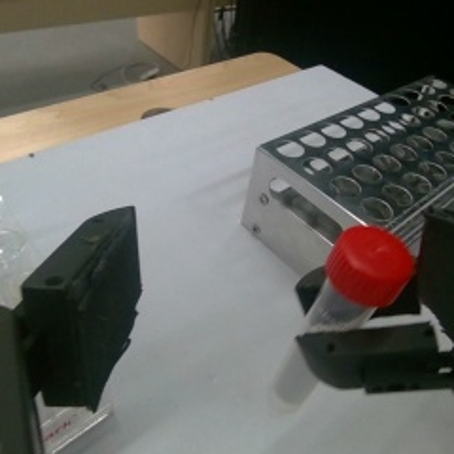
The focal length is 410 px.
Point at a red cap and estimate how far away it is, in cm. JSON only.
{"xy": [371, 261], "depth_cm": 10.5}
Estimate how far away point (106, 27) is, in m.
2.303
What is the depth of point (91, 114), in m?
0.444
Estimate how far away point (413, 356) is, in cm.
11.3
